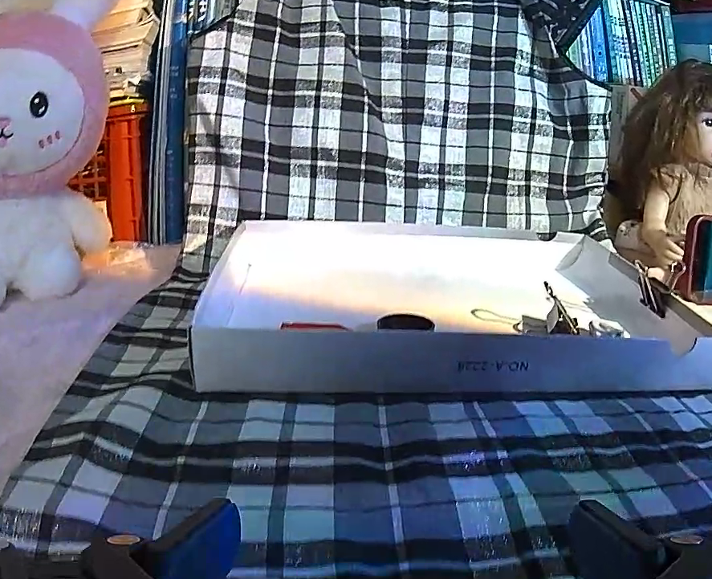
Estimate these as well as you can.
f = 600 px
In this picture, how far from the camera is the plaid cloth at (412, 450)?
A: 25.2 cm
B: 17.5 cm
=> A: 25.2 cm
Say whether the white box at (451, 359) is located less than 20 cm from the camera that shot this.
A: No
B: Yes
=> A: No
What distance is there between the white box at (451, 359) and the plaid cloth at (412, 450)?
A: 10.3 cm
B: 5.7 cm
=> B: 5.7 cm
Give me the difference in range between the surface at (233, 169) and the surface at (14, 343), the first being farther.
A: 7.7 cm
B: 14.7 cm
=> B: 14.7 cm
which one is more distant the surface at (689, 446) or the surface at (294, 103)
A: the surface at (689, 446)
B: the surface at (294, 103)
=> B: the surface at (294, 103)
